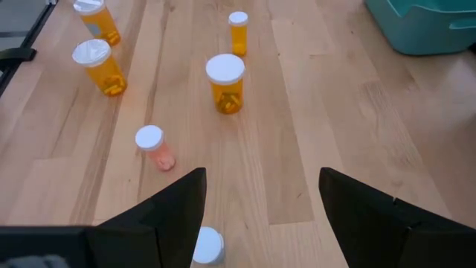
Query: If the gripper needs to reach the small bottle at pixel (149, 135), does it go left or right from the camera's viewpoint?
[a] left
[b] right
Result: a
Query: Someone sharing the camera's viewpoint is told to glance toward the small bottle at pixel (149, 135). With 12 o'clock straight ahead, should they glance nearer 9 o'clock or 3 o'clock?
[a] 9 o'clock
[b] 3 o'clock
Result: a
